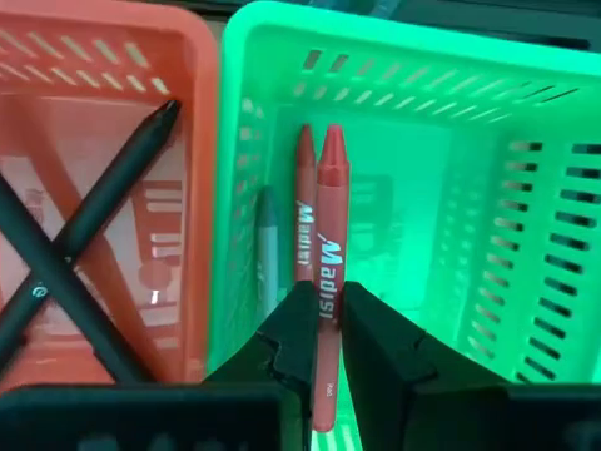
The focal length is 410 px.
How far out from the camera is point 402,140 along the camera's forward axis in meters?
0.151

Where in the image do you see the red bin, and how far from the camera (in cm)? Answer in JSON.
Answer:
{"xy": [193, 187], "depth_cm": 9.2}

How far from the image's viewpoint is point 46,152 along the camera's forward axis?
135 millimetres

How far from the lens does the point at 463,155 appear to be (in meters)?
0.154

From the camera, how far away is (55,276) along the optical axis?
0.423 feet

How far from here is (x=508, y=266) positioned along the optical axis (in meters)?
0.150

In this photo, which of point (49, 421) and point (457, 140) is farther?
point (457, 140)

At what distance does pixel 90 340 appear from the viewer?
0.137 metres

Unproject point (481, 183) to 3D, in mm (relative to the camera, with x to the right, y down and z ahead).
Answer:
(70, -16, 157)

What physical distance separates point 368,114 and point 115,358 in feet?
0.410

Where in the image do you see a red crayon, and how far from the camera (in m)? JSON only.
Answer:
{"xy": [326, 252], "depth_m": 0.098}

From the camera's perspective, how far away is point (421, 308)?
0.166 m

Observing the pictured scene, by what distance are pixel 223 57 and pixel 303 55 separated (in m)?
0.024

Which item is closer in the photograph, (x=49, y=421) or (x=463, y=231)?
(x=49, y=421)

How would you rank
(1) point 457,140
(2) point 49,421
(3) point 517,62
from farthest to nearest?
(1) point 457,140 → (3) point 517,62 → (2) point 49,421

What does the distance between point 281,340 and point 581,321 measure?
0.101 meters

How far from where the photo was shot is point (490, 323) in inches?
6.12

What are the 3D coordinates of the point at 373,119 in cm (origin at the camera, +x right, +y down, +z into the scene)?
(2.7, -3.8, 14.8)

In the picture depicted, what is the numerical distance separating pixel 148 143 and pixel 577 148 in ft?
0.442
